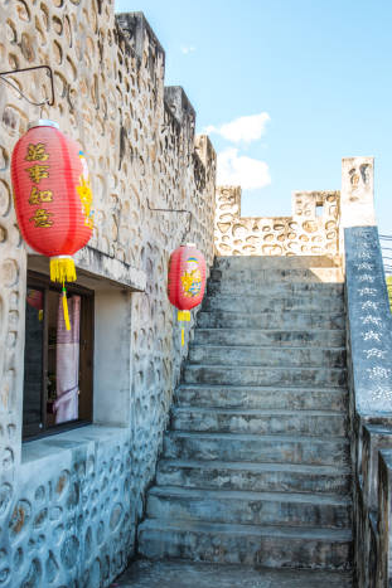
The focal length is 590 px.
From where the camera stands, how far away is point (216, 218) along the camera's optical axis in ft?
32.9

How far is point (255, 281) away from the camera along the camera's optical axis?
26.0 feet

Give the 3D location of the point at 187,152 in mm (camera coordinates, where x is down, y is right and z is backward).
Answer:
(-1581, -100, -6682)

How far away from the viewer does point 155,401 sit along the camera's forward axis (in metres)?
5.10

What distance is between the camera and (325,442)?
16.6ft

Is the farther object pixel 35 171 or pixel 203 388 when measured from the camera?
pixel 203 388

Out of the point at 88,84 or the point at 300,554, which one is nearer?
the point at 88,84

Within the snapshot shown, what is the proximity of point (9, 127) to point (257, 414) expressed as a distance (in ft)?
11.9

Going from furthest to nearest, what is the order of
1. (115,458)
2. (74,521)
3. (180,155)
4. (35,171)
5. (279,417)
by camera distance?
(180,155) → (279,417) → (115,458) → (74,521) → (35,171)

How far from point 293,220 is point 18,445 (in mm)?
7678

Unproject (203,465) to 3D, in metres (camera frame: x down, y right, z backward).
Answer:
(1.50, 0.07, -5.06)

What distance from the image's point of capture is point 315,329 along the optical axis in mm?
6702

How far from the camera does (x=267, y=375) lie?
5.97 metres

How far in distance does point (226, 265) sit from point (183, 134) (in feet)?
8.44

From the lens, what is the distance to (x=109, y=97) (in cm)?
396

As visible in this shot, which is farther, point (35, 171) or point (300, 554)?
point (300, 554)

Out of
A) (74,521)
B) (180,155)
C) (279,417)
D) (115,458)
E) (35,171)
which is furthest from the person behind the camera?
(180,155)

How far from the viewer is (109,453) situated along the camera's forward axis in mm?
3965

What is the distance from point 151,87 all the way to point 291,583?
4.06 metres

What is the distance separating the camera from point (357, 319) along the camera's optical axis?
5.44 meters

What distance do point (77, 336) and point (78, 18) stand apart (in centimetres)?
210

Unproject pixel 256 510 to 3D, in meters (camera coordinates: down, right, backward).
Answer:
(1.72, 0.48, -4.58)

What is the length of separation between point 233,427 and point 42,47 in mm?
3671
